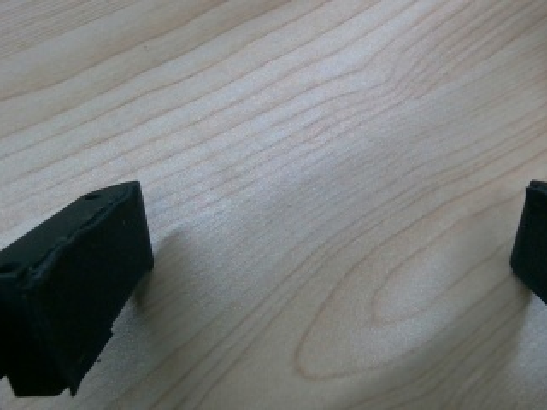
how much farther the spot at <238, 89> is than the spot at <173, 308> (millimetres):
24
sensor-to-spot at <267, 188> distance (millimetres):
103
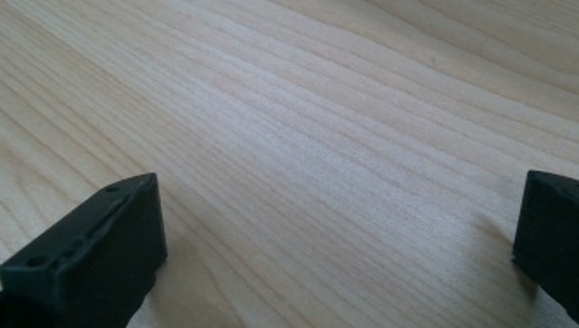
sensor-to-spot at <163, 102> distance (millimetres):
121
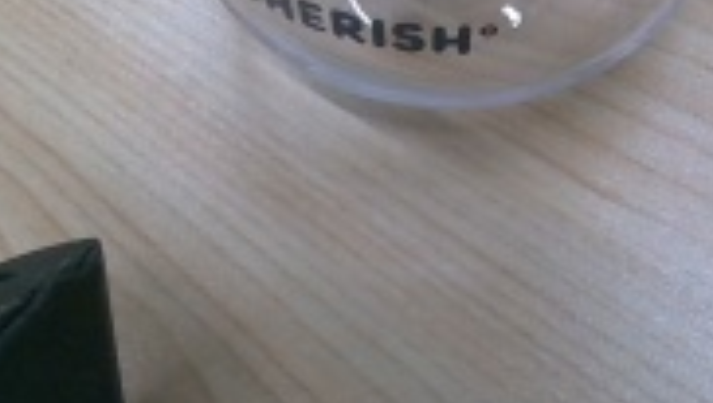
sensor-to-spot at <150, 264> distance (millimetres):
110
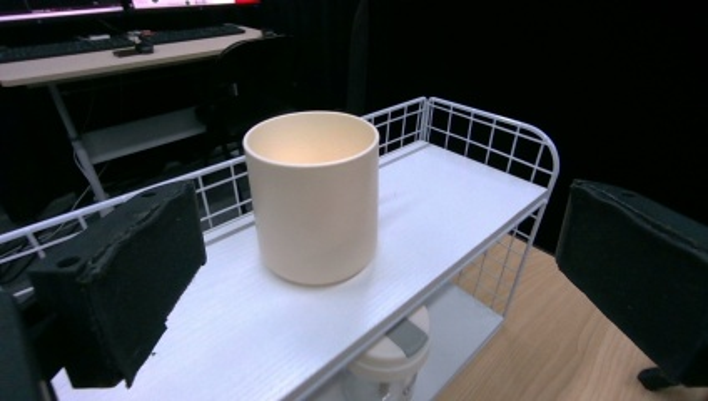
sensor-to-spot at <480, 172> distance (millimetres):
361
